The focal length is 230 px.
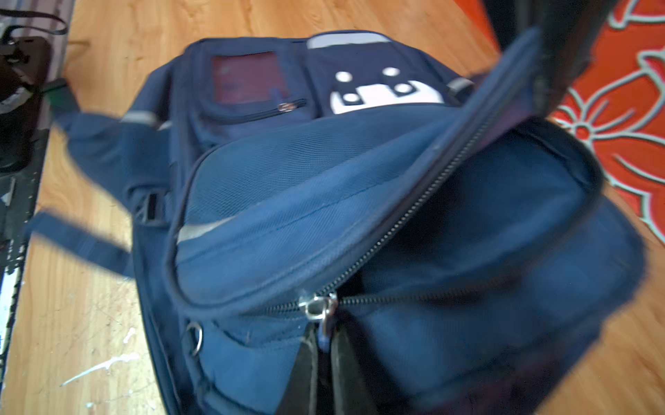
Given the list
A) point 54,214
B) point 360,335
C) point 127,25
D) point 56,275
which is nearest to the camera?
point 360,335

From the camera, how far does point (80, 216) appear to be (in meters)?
0.233

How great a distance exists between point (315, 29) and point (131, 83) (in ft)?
0.983

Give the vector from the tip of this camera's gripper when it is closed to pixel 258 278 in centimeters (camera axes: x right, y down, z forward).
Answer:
(-2.6, -2.0, 0.2)

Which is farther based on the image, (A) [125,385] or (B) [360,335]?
(A) [125,385]

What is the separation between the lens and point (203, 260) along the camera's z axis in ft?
0.374

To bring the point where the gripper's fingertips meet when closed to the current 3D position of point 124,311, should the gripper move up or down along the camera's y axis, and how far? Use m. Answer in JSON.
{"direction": "down", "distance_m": 0.041}

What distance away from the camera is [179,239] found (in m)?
0.128

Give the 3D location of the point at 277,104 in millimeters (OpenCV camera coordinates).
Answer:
(-51, -97, 252)

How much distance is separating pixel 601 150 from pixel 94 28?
80.8 cm

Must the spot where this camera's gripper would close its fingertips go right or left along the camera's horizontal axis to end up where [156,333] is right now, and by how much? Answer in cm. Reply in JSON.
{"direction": "left", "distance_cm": 13.0}

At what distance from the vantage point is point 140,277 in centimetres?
19.8

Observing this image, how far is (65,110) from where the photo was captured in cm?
27.6

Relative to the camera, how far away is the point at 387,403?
0.090 metres

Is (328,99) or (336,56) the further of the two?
(336,56)

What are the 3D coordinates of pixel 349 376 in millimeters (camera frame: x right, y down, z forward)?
(7, 46, 65)

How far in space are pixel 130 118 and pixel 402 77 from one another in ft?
1.003

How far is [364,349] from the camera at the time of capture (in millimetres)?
88

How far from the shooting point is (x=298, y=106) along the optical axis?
25.1cm

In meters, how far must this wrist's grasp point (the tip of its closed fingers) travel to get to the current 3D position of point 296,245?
0.035

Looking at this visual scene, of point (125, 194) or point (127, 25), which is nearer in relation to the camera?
point (125, 194)

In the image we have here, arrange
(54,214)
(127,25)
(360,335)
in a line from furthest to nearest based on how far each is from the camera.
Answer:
(127,25) > (54,214) > (360,335)

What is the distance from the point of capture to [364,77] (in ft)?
0.903

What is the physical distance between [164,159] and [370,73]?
0.245 m

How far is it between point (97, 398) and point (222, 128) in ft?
0.752

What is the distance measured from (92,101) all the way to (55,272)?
203 millimetres

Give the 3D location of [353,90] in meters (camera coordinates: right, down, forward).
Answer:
(0.032, -0.116, 0.263)
